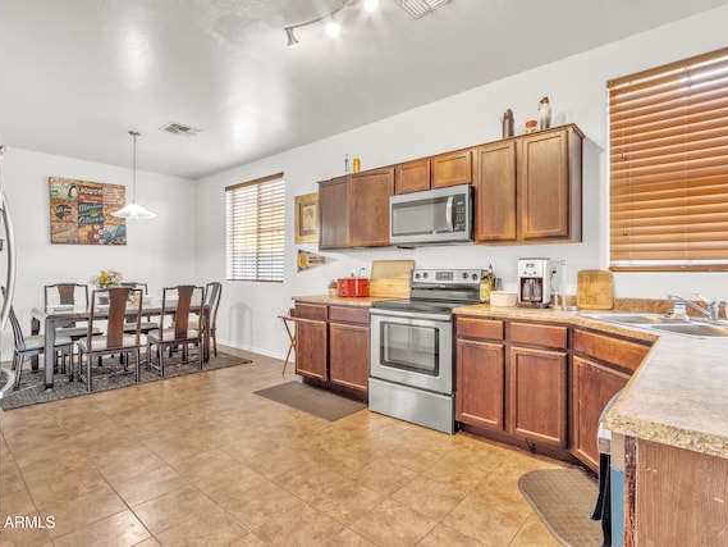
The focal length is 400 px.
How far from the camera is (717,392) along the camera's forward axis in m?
0.86

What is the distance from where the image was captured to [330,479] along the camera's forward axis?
7.55ft

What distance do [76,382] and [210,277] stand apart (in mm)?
2705

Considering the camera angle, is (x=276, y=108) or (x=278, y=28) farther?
(x=276, y=108)

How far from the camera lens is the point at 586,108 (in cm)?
287

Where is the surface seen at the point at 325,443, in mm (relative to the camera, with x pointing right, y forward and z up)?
(-261, 2771, -1165)

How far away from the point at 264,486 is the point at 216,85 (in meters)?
3.05

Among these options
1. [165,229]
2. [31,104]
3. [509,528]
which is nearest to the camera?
[509,528]

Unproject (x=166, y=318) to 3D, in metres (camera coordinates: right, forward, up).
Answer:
(-3.03, 6.30, -0.69)

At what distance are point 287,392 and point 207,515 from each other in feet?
6.32

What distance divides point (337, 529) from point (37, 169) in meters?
6.02

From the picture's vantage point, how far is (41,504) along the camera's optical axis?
2084mm

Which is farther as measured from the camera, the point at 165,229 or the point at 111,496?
the point at 165,229

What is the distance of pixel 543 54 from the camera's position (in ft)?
9.50

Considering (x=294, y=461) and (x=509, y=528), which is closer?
(x=509, y=528)

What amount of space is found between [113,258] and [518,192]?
5.77 metres

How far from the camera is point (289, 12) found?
2.42 meters

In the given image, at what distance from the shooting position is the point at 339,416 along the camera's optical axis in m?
3.28

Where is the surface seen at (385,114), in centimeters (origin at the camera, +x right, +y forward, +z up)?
(22, 403, 159)

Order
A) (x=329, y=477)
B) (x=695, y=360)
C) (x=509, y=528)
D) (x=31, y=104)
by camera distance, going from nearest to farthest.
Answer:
(x=695, y=360) < (x=509, y=528) < (x=329, y=477) < (x=31, y=104)

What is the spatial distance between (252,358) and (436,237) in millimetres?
3281

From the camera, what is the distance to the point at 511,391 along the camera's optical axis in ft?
8.56

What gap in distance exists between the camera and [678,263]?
2.48m
